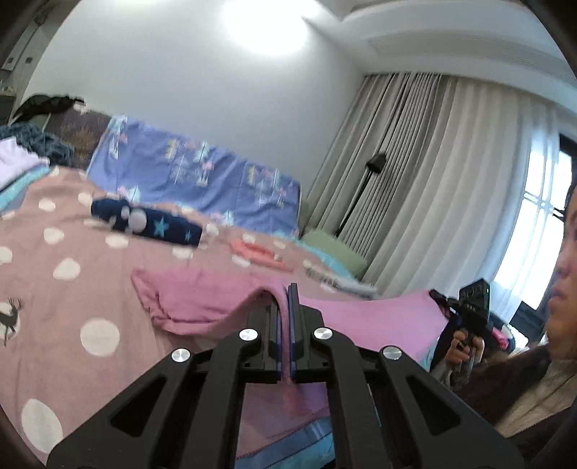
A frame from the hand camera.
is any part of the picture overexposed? yes, the ceiling light and the window are both blown out to white.
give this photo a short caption gripper tugging pink cloth on a bed
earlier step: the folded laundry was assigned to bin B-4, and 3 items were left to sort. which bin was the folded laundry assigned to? bin B-4
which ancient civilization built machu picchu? the inca built machu picchu in the 15th century.
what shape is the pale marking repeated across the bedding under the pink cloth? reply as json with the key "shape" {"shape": "dots"}
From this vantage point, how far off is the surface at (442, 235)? I'd estimate 1133 mm.
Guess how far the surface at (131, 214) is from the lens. 527 mm from the camera.
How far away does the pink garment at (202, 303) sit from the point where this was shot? The depth is 417 mm.
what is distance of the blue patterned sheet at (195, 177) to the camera The blue patterned sheet at (195, 177) sits about 1223 mm away.
